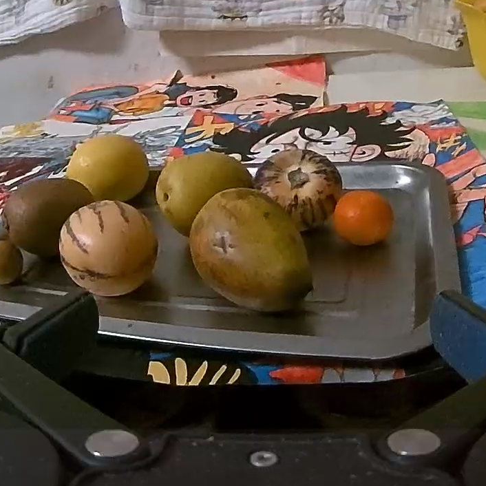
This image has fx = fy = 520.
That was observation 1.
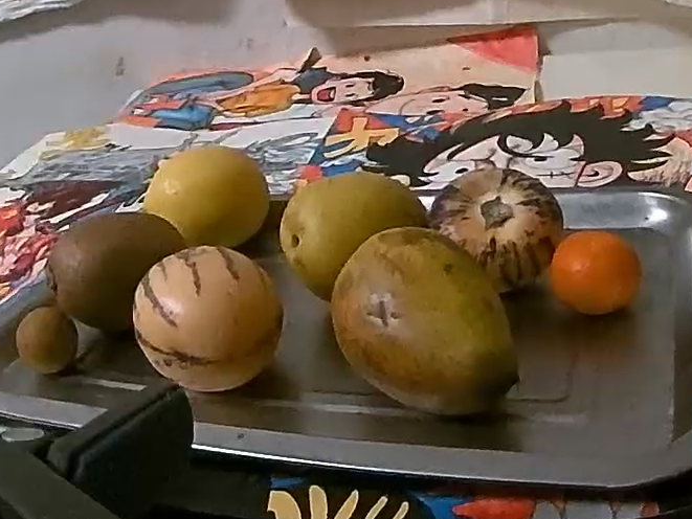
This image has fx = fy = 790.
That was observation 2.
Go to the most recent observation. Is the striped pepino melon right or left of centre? left
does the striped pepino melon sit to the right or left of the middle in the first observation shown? left
